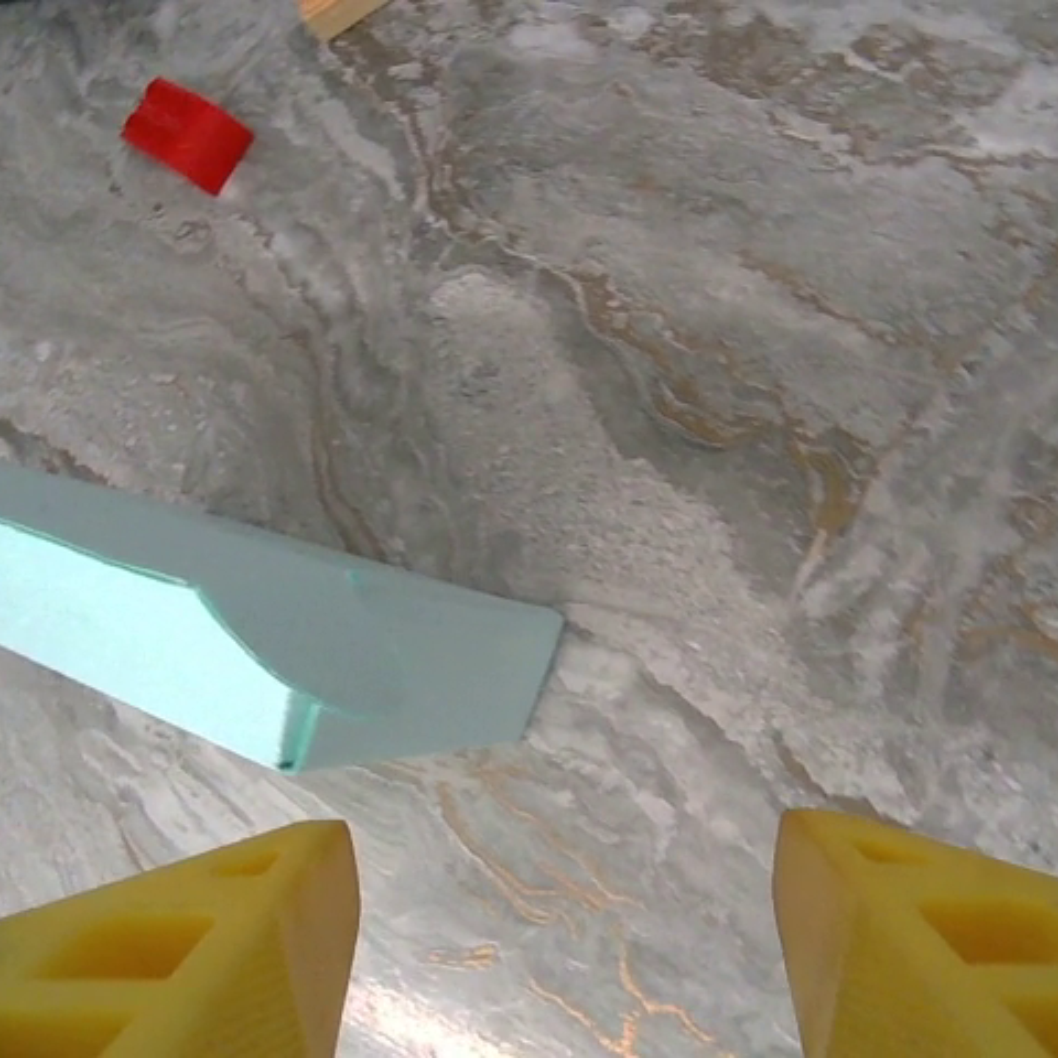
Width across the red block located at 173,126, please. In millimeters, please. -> 30
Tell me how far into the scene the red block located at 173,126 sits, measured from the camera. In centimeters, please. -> 36.0
